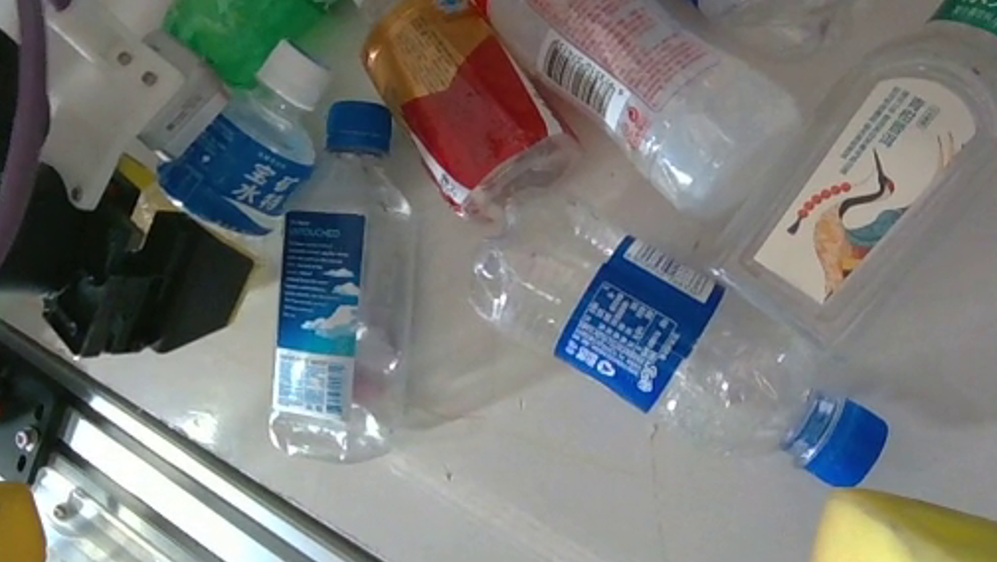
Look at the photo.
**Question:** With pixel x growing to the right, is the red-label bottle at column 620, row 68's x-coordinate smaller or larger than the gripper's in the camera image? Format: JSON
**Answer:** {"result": "larger"}

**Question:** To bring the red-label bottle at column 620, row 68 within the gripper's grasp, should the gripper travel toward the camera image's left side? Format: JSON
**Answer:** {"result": "no"}

